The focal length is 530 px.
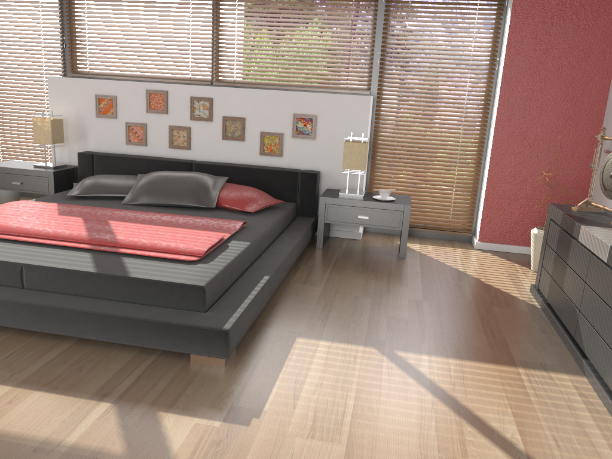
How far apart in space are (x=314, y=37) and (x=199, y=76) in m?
1.09

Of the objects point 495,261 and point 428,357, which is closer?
point 428,357

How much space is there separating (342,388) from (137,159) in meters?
3.13

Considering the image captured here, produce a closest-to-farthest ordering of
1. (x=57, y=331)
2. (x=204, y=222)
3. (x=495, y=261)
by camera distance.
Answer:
1. (x=57, y=331)
2. (x=204, y=222)
3. (x=495, y=261)

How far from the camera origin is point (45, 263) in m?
2.57

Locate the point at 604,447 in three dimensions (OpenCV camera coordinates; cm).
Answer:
(108, 79, 193)

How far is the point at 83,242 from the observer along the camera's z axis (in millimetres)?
2840

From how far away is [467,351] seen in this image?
2.61 m

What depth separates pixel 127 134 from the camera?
4.73m

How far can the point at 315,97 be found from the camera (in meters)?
4.37

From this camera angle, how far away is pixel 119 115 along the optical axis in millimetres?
4711

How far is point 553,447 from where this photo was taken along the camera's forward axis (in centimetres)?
190

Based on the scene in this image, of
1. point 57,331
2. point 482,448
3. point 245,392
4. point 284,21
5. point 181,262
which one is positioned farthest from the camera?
point 284,21

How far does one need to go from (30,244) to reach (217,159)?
81.0 inches

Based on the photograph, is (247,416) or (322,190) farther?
(322,190)

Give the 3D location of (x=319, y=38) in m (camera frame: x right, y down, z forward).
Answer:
(0.11, -1.63, 4.53)

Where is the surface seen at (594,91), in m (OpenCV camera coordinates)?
(2.22, -1.06, 4.07)

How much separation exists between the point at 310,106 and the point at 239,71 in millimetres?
842

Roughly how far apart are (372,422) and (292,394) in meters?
0.34

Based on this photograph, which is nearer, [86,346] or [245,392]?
[245,392]

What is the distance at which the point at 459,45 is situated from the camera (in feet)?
14.2

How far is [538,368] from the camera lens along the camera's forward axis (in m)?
2.48

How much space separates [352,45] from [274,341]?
113 inches
